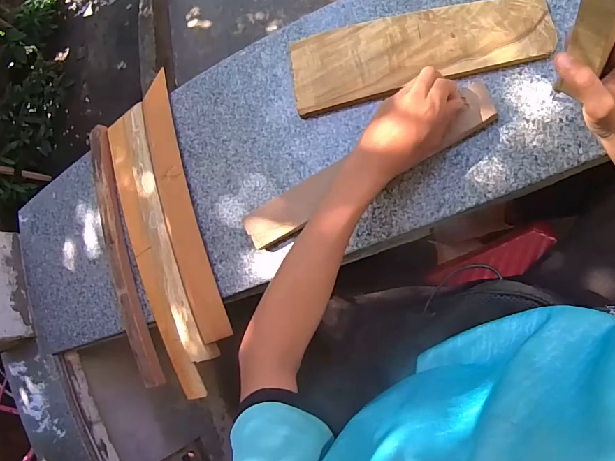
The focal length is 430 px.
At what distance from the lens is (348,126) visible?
480 mm

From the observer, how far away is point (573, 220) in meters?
0.516

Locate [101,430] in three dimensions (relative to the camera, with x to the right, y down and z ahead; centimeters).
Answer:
(-45.9, 42.0, 76.6)

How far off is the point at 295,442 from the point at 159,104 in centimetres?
48.7

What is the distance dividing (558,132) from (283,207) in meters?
0.312

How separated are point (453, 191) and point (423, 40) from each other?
174mm

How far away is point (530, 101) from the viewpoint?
0.394 m

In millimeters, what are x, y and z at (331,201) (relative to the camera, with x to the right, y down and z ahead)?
(22, -27, 399)

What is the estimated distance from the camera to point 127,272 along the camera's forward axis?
0.610 metres

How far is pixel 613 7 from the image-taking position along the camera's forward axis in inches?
7.49

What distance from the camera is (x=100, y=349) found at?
953 mm

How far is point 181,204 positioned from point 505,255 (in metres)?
0.457

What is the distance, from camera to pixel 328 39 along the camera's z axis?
1.581ft

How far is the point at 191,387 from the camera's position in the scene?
1.829 feet

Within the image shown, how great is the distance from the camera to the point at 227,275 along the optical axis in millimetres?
543

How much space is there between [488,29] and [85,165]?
0.679 metres

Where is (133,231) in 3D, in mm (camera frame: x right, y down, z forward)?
(-266, 5, 617)

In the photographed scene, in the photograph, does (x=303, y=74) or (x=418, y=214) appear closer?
(x=418, y=214)

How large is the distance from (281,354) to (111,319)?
423mm
